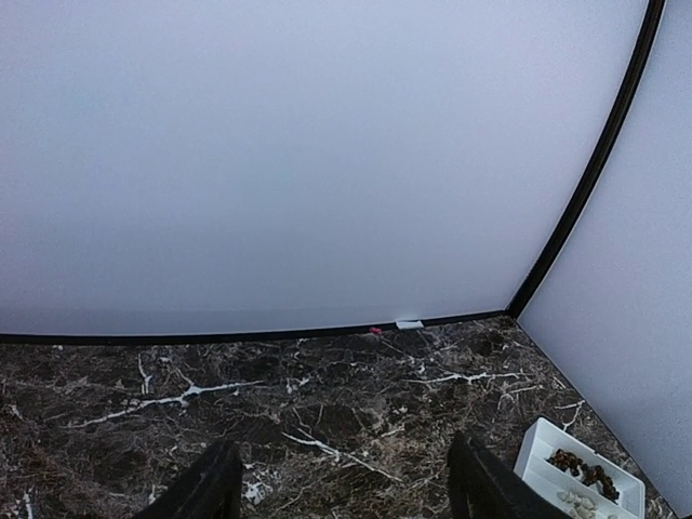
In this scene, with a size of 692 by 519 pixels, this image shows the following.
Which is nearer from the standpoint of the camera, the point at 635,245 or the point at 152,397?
the point at 152,397

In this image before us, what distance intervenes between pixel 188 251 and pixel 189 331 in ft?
0.50

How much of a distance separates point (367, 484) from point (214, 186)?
42.5cm

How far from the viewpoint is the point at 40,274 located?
0.40 meters

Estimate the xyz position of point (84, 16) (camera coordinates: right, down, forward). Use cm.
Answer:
(-26.1, -25.4, 26.5)

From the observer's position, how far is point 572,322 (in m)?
0.77

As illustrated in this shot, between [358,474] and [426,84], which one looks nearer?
[358,474]

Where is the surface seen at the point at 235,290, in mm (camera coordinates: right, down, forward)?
(-154, 44, 549)

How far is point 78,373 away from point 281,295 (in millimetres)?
338

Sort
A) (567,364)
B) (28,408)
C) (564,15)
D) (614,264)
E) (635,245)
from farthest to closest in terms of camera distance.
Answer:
(567,364) > (614,264) > (635,245) > (564,15) > (28,408)

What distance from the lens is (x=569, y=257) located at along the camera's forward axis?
792 mm

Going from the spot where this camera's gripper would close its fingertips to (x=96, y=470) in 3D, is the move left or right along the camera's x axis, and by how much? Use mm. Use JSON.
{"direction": "left", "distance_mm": 274}

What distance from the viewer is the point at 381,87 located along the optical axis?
17.70 inches

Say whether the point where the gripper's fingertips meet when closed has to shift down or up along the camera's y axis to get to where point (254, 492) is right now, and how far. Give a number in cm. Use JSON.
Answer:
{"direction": "down", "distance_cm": 21.3}

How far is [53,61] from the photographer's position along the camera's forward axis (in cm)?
27.5

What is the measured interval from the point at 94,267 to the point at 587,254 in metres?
0.98

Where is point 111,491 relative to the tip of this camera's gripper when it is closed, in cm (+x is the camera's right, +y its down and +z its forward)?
(-24.9, 19.9, 20.9)

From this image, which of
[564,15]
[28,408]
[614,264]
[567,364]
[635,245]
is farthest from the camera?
[567,364]

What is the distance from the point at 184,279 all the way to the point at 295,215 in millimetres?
185

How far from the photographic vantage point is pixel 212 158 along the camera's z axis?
1.386 feet

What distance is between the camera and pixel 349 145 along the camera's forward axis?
48.6 cm

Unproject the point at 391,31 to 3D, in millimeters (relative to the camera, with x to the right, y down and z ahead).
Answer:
(70, -291, 407)

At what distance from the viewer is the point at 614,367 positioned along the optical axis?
0.66m

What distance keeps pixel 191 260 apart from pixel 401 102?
0.36 m

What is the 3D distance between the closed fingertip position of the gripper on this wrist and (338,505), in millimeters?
370

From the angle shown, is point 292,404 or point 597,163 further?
point 597,163

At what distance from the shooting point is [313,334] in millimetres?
623
